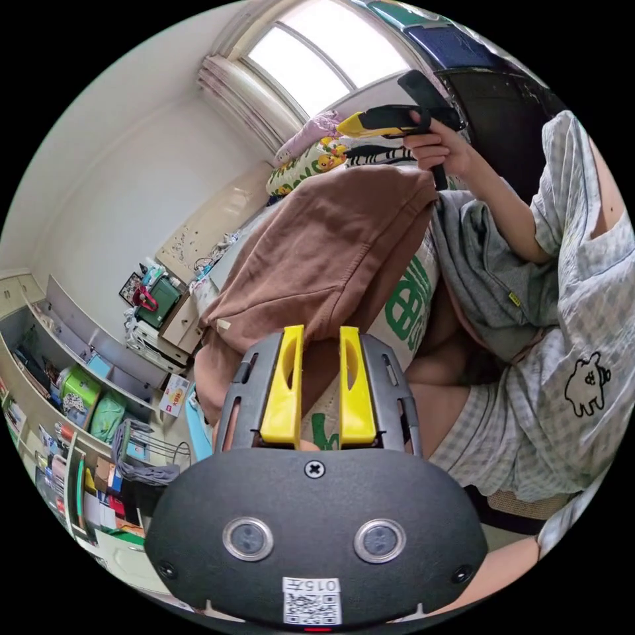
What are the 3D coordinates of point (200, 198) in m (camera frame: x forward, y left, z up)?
(1.882, 1.615, 1.701)

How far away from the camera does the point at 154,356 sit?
5.436 feet

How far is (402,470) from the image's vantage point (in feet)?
0.143

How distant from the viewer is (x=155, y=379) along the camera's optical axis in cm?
179.1

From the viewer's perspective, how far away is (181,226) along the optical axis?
6.109ft

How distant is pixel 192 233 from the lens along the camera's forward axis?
1.979m

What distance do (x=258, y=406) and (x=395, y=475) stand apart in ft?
0.189

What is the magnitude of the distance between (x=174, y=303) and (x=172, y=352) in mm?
597

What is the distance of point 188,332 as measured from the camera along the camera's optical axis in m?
1.852

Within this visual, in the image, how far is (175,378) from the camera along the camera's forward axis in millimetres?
1660

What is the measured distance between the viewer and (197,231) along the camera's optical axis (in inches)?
78.94

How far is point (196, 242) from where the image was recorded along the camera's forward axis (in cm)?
203.7

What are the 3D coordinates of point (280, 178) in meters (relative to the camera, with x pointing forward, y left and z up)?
(1.702, 0.427, 1.632)

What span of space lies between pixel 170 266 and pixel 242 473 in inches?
110.04

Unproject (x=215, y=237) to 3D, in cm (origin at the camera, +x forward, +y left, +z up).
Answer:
(216.2, 140.6, 118.6)

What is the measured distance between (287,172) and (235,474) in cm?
232.7

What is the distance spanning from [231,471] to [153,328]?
103.39 inches
